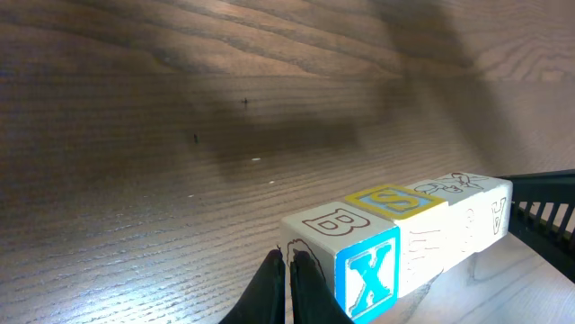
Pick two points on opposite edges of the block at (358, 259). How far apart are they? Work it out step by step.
Actual size ≈ 4.3 cm
Opposite edges: (302, 211), (397, 293)
Size in the image = √((397 − 302)² + (293 − 211)²) = 125 px
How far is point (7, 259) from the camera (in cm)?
11.6
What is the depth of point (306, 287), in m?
0.07
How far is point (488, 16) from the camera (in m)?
0.37
